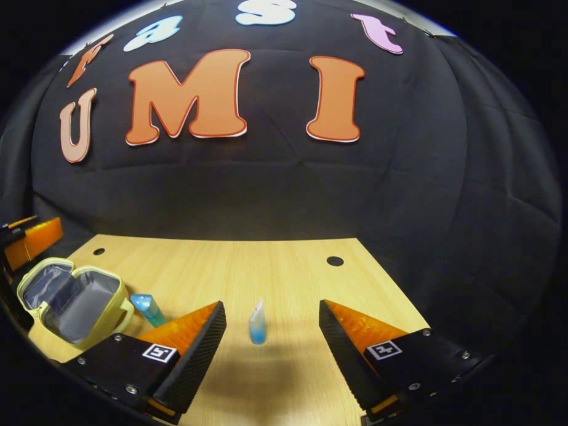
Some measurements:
### In the actual world, the blue bottle at pixel 148,308 is how far from the small tube at pixel 257,325?
[1] 0.8 inches [2] 3.4 inches [3] 7.2 inches [4] 1.6 inches
[3]

### What is the depth value of the surface at 240,138?
[1] 37.8 inches [2] 19.3 inches
[2]

### When you look at this photo, can you tell me which of the two, the surface at 107,146 or the blue bottle at pixel 148,308, is positioned farther away from the camera that took it?
[1] the blue bottle at pixel 148,308 [2] the surface at 107,146
[2]

